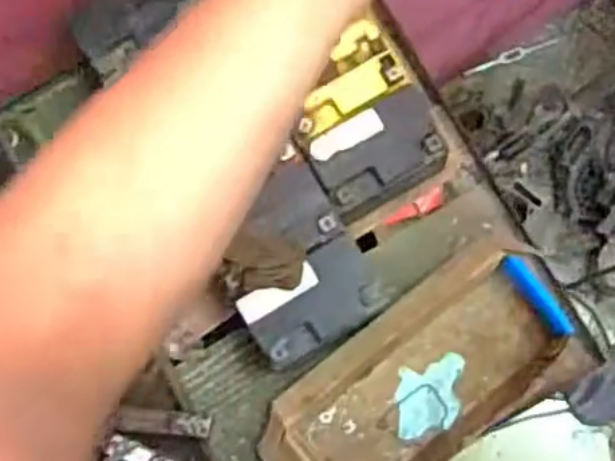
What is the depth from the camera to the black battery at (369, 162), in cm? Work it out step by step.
Edges: (315, 176), (433, 108)
Physical size parallel to the image plane ≈ 12.1 cm
Size in the image = sqrt((433 - 315)^2 + (176 - 108)^2) = 136 px
Focal length ≈ 830 px
Depth = focal length * physical size / size in the image = 830 * 12.1 / 136 = 73.8 cm
